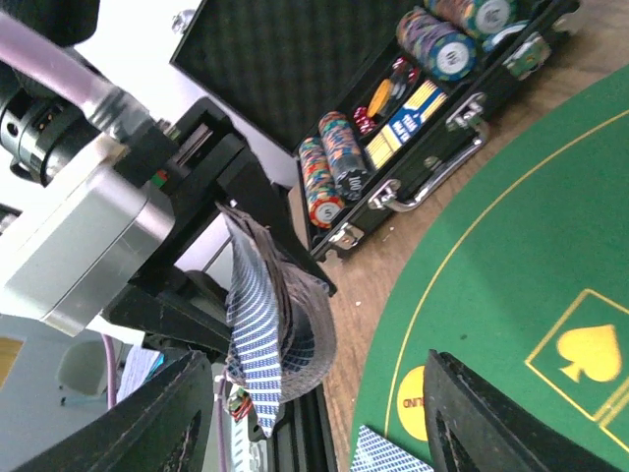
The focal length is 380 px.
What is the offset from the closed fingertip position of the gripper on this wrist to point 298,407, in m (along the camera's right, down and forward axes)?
(-0.016, 0.133, 0.277)

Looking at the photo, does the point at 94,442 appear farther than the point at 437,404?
No

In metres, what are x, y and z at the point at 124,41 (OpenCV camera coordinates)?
(-0.253, -0.261, 0.510)

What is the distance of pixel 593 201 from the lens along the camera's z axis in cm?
23.1

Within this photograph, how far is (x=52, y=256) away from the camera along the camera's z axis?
3.58 inches

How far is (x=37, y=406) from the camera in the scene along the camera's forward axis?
109.44 inches

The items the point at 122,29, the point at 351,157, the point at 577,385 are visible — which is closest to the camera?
the point at 577,385

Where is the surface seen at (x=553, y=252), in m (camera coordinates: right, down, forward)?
(0.151, 0.010, 0.238)

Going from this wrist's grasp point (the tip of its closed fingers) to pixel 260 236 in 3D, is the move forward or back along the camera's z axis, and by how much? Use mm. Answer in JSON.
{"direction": "forward", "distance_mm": 31}

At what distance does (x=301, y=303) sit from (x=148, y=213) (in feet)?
0.196

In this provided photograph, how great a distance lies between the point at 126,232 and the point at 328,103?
45.8 centimetres

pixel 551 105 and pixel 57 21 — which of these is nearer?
pixel 57 21

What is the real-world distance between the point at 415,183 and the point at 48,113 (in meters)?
0.278

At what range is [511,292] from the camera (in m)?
0.250

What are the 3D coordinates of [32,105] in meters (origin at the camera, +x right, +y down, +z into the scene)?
(-0.117, -0.055, 0.159)

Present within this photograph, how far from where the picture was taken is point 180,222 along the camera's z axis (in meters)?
0.157

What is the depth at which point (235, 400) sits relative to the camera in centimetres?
42.9

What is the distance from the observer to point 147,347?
0.380 metres

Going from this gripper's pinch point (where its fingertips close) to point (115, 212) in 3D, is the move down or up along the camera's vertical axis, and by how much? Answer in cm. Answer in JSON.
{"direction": "up", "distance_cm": 4.0}

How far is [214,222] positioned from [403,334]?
0.503 m

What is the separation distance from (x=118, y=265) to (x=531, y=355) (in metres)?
0.228

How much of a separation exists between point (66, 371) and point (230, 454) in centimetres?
226.4

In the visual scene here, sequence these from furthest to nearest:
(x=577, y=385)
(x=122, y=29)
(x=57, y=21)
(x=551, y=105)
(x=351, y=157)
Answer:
(x=122, y=29) > (x=351, y=157) > (x=551, y=105) > (x=577, y=385) > (x=57, y=21)

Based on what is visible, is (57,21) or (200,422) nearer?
(200,422)

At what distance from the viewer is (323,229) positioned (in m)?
0.427

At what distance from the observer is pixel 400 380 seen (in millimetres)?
291

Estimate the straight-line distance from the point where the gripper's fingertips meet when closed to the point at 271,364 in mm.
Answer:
23
